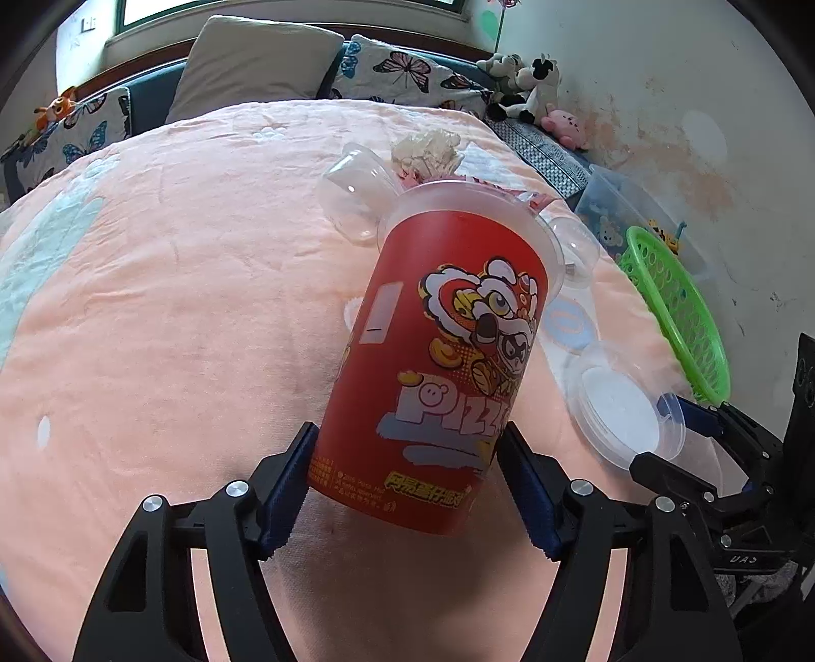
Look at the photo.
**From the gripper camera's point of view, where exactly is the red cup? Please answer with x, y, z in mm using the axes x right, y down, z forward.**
(19, -24, 94)

